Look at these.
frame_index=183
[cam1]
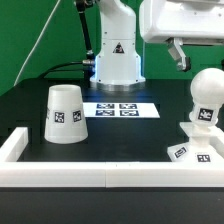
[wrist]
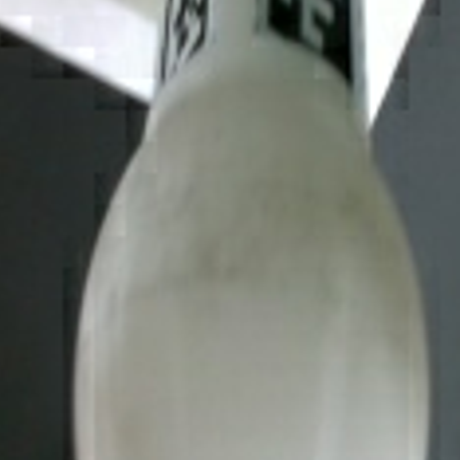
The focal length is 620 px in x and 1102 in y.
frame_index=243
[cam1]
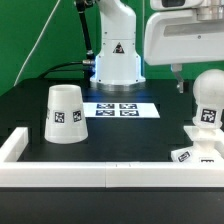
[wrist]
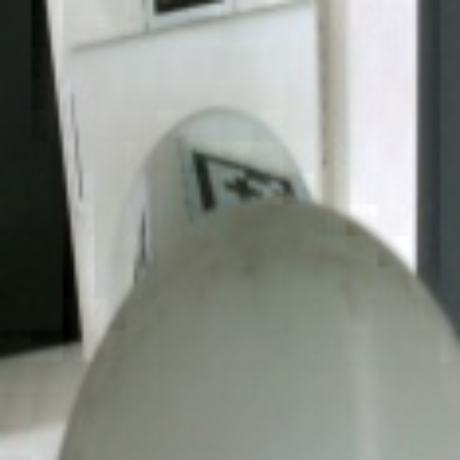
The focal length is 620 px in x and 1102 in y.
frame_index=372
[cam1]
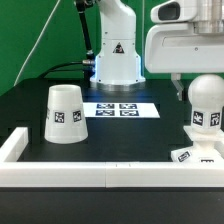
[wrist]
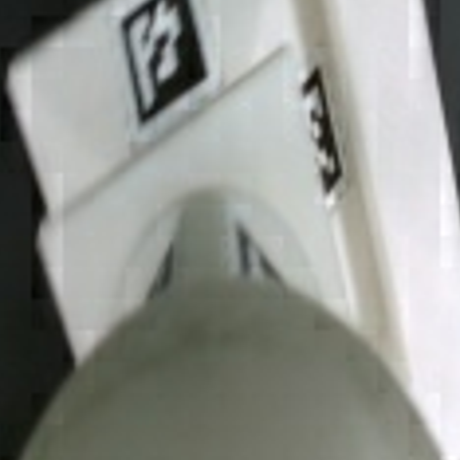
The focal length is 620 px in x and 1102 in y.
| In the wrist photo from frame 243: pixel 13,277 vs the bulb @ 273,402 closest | the bulb @ 273,402 |
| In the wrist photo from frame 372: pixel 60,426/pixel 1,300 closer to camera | pixel 60,426 |
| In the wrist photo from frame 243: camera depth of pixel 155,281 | 3.0 in |
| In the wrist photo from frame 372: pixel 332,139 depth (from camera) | 7.0 in |
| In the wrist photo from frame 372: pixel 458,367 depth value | 6.9 in |
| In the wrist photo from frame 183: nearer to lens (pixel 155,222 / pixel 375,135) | pixel 155,222 |
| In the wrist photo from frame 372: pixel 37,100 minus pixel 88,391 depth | 4.1 in |
